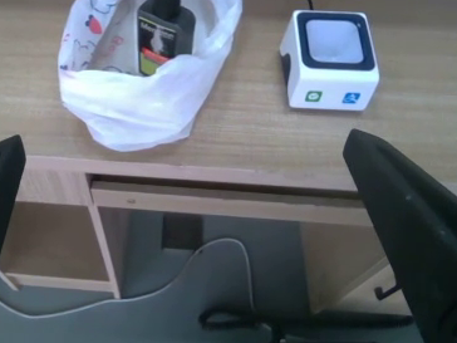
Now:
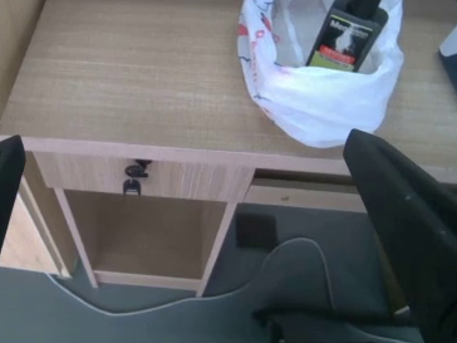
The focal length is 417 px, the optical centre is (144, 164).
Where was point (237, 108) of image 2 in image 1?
[59, 112]
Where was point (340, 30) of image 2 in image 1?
[151, 32]
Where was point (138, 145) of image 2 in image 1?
out of view
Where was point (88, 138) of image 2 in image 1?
out of view
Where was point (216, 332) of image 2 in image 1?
[131, 333]
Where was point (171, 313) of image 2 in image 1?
[88, 315]
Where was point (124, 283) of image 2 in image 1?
[44, 285]
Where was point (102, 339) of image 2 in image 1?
[17, 342]
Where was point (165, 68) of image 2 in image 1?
[0, 73]
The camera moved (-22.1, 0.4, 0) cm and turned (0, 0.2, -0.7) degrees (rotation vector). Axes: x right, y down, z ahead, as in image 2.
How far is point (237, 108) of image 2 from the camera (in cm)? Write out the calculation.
Match in image 1: (59, 112)
Lens distortion: small
With the camera's turn undone = (59, 112) rotated by (0, -0.2, 0.7) degrees = (58, 111)
Disparity in x = 58 - 237 = -179 px
Pixels from centre = 58 - 144 = -86 px
Depth = (focal length * move right - pixels from centre * move ahead) / disparity = (417 * (-22.1) - (-86) * 0) / (-179) = (-9215.7 - 0) / (-179) = -9215.7 / (-179) = 51.5 cm
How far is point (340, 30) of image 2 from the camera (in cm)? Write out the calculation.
Match in image 1: (151, 32)
Lens distortion: small
With the camera's turn undone = (151, 32) rotated by (0, -0.2, 0.7) degrees = (151, 32)
Disparity in x = 151 - 340 = -189 px
Pixels from centre = 151 - 144 = 7 px
Depth = (focal length * move right - pixels from centre * move ahead) / disparity = (417 * (-22.1) - 7 * 0) / (-189) = (-9215.7 - 0) / (-189) = -9215.7 / (-189) = 48.8 cm
